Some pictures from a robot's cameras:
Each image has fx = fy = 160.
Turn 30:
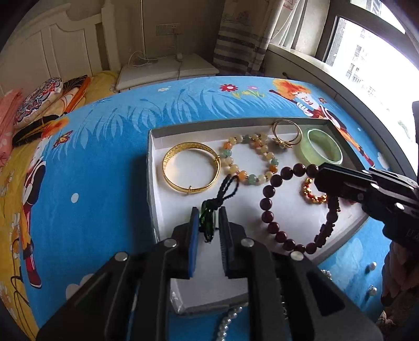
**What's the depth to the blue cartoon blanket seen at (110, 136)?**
193 mm

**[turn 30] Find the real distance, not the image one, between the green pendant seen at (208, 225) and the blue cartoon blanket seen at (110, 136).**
183 mm

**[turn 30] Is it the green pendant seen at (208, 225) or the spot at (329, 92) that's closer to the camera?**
the green pendant seen at (208, 225)

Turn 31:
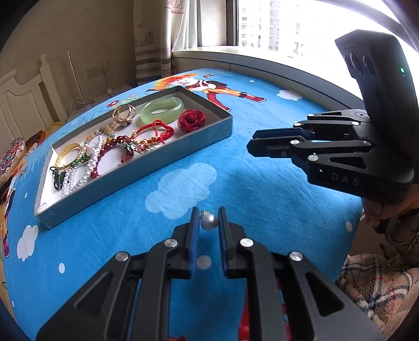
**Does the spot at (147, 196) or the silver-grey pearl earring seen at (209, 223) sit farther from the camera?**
the spot at (147, 196)

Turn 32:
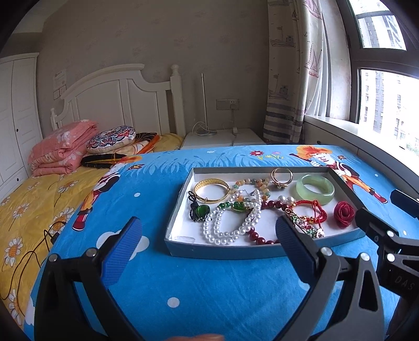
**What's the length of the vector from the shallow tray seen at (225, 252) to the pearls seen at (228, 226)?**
57 mm

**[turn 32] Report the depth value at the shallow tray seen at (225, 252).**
156 mm

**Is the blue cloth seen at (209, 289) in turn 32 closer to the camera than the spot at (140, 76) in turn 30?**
yes

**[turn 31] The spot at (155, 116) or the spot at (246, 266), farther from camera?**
the spot at (155, 116)

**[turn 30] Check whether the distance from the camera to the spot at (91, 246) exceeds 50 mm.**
yes

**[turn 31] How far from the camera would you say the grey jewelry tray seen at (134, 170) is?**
160 mm

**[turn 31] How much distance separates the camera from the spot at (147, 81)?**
834 mm

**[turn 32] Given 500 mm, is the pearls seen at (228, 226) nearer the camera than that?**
yes

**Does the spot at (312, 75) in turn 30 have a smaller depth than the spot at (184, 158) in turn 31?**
no

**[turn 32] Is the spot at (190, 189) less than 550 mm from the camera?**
yes

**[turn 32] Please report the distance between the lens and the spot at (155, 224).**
222 mm

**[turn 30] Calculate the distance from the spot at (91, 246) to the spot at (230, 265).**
136 mm

